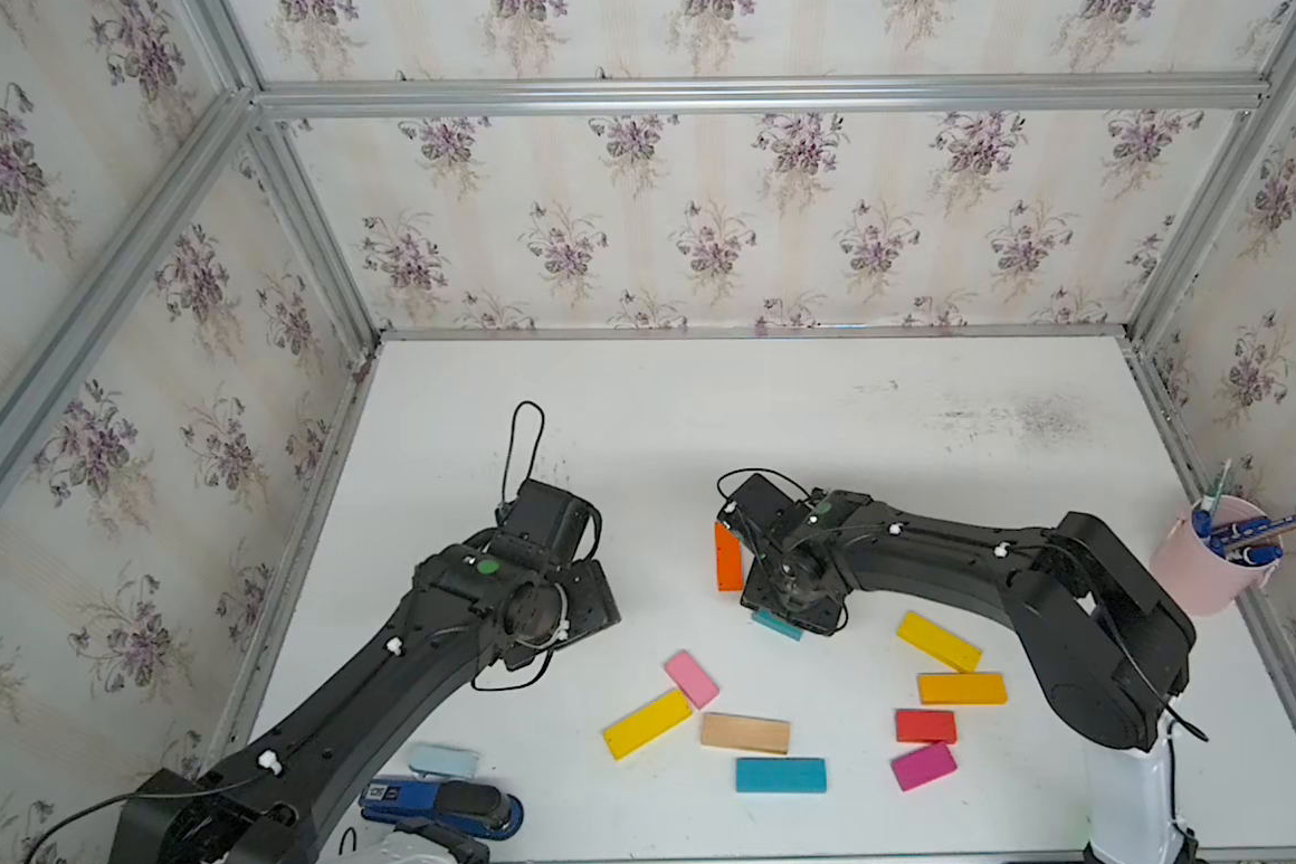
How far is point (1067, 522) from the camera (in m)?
0.551
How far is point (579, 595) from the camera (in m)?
0.759
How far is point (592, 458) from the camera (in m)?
1.077
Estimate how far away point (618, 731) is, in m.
0.853
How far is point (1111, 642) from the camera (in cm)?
52.6
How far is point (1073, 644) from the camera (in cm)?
50.2
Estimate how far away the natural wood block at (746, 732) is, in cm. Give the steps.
Edges: (701, 727), (790, 738)
Actual size ≈ 9.4 cm
Apparent size = √((790 - 701)² + (738 - 727)²) = 90 px
Focal length ≈ 820 px
Distance = focal length · actual size / apparent size = 820 · 9.4 / 90 = 85.6 cm
